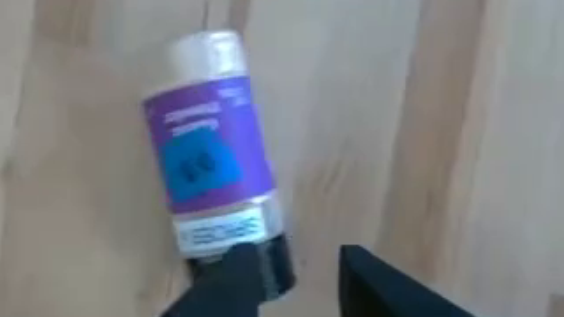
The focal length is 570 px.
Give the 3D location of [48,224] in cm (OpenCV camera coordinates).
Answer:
(-11.2, 3.2, 26.5)

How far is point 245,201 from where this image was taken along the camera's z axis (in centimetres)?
22.3

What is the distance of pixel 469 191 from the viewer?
27.5 centimetres

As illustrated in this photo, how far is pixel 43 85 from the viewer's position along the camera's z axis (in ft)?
0.86

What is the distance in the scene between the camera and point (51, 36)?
0.26 m

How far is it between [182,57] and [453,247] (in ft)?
0.51

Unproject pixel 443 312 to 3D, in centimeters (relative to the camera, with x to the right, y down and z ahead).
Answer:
(2.1, 2.1, 7.7)

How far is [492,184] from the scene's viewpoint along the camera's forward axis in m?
0.28

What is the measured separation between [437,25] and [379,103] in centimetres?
4.4

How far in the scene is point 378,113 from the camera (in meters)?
0.27

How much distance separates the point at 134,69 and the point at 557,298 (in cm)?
22.8

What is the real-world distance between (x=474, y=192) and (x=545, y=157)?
0.120 ft

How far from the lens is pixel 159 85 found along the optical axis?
0.739 ft

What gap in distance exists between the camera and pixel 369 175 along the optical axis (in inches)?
10.71

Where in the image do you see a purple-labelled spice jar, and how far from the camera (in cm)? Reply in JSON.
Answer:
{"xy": [208, 168], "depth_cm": 22.0}

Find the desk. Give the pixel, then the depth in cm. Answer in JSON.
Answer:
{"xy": [556, 80], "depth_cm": 27.4}
